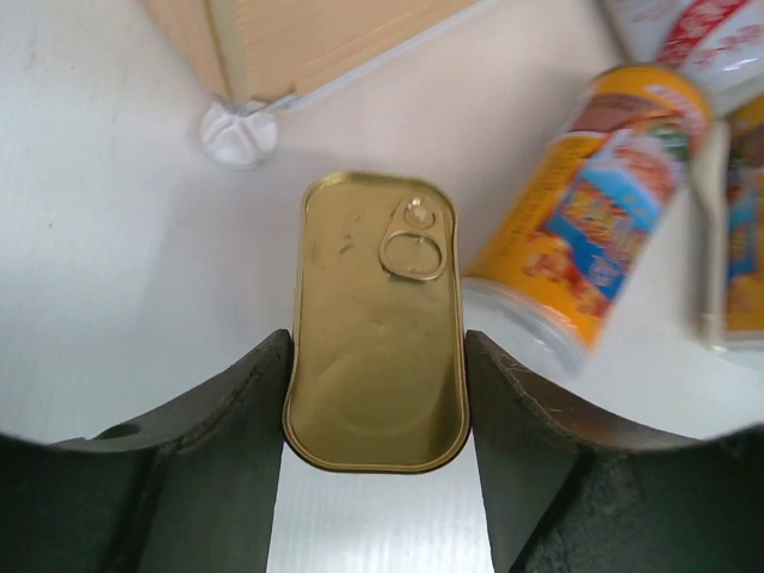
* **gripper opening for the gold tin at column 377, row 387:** 5.1 cm
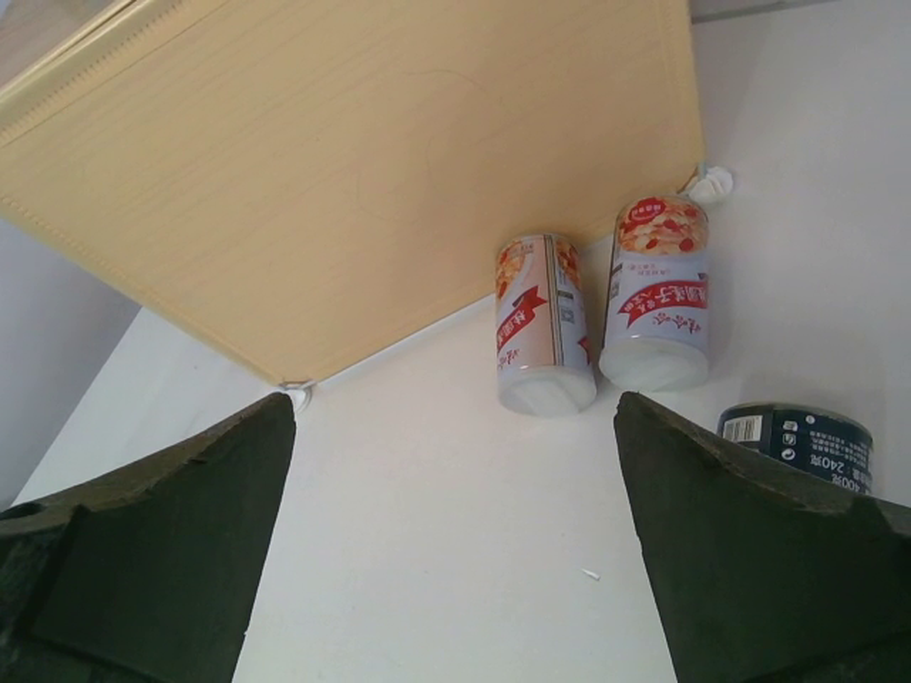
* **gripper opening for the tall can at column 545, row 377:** 6.1 cm
